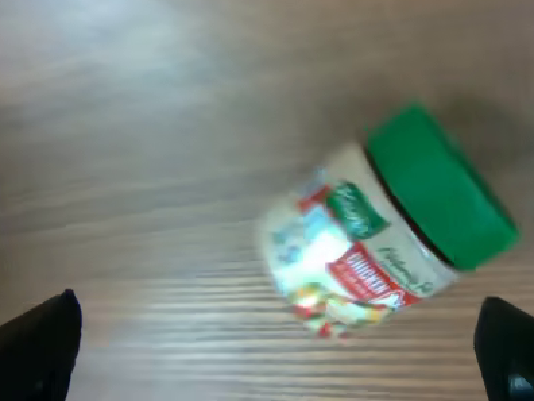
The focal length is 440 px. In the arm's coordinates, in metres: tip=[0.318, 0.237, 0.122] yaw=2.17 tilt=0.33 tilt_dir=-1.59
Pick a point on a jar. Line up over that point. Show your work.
Jar: at (394, 223)
Going straight down, the gripper lands at: (324, 219)
Error right in the picture ≈ 0.023 m
Error up in the picture ≈ 0.002 m
Picture right, in the arm's axes = (cos(yaw), sin(yaw)) = (cos(2.17), sin(2.17)) = (-0.564, 0.826)
Picture up, in the arm's axes = (-sin(yaw), cos(yaw)) = (-0.826, -0.564)
Move = error right × picture right + error up × picture up = 0.023 × (-0.564, 0.826) + 0.002 × (-0.826, -0.564) = (-0.015, 0.018) m
Goal = tip + move = (0.318, 0.237) + (-0.015, 0.018) = (0.303, 0.255) m
Length of the move = √((-0.015)² + 0.018²) = 0.023 m
Lined up before the move (within 0.02 m)? 0.023 ≥ 0.02, so no
